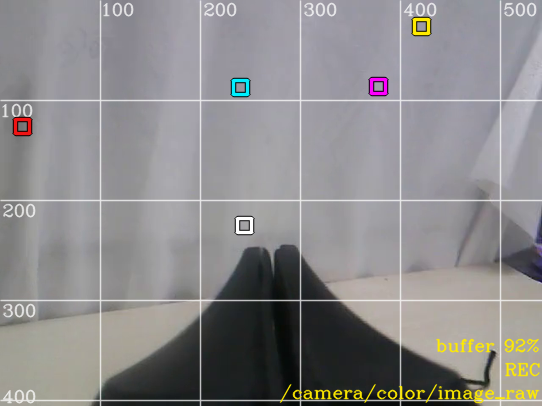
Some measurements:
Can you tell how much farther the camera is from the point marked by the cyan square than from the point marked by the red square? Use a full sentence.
Depth-wise, the point marked by the cyan square exceeds the point marked by the red square by 13.1 centimetres.
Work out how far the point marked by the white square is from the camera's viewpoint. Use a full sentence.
The camera depth at the point marked by the white square is 75.5 centimetres.
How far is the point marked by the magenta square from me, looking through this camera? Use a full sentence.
Relative to the camera, the point marked by the magenta square sits at a depth of 77.0 centimetres.
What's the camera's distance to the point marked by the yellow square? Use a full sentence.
The distance between the lens and the point marked by the yellow square is 75.9 centimetres.
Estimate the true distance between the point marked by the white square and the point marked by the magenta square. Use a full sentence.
The straight-line distance between the point marked by the white square and the point marked by the magenta square is 35.5 centimetres.
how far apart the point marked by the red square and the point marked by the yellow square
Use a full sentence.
From the point marked by the red square to the point marked by the yellow square it is 66.1 centimetres.
